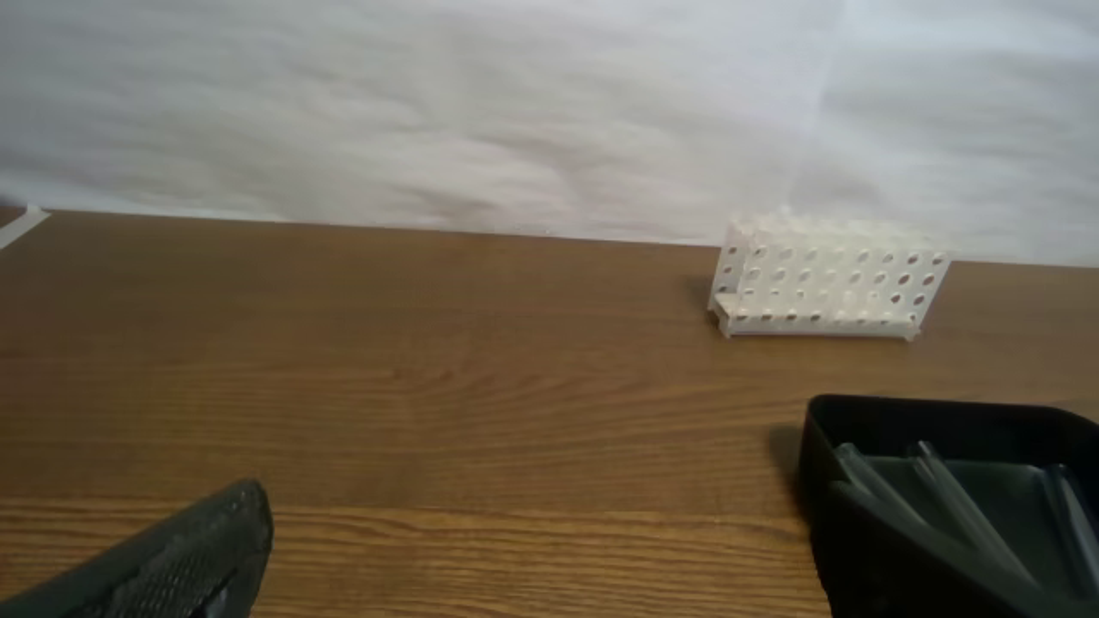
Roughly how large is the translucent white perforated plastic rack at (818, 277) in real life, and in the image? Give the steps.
True size ≈ 18.4 cm
Edges: (717, 275), (942, 279)
Size in pixels = √((942 − 717)² + (279 − 275)²) = 225 px
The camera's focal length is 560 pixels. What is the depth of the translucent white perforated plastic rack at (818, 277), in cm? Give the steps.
Depth = focal length × true size / size in pixels = 560 × 18.4 / 225 = 45.8 cm
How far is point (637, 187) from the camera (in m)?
0.608
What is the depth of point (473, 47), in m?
0.535
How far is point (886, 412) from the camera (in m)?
0.340
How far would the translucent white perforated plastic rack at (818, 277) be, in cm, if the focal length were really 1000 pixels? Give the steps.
Depth = focal length × true size / size in pixels = 1000 × 18.4 / 225 = 81.8 cm
